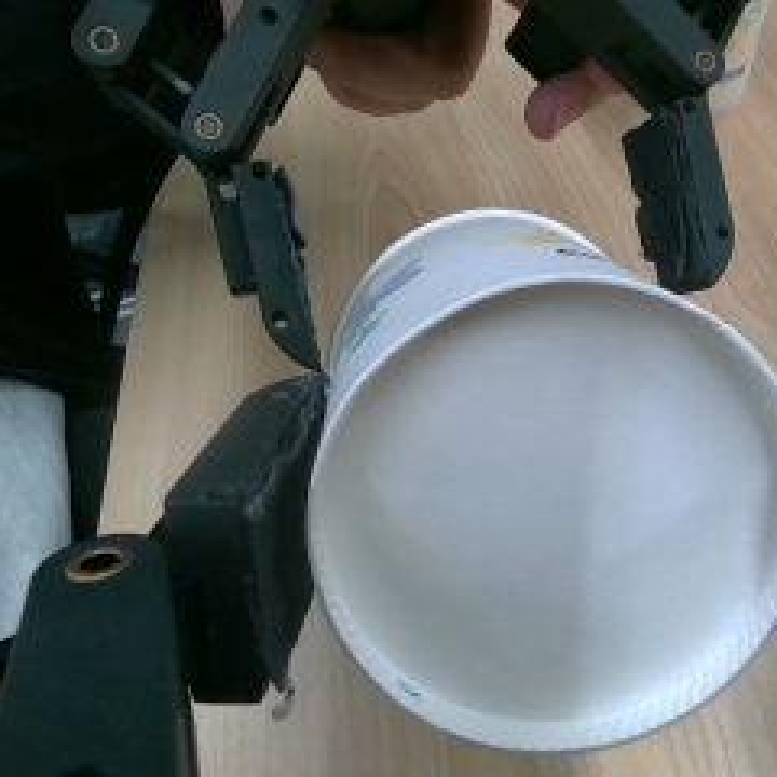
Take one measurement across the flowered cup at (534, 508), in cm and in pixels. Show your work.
True size: about 5.2 cm
Endpoints: (413, 709), (666, 291)
Size in the image = sqrt((666 - 413)^2 + (709 - 291)^2) = 489 px
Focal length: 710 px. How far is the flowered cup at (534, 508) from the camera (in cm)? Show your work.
Distance from the camera = focal length * true size / size in the image = 710 * 5.2 / 489 = 7.6 cm
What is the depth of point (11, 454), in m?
0.292
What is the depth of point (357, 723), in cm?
20.1
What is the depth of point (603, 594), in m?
0.079
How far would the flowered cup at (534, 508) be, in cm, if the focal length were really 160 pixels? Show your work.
Distance from the camera = focal length * true size / size in the image = 160 * 5.2 / 489 = 1.7 cm
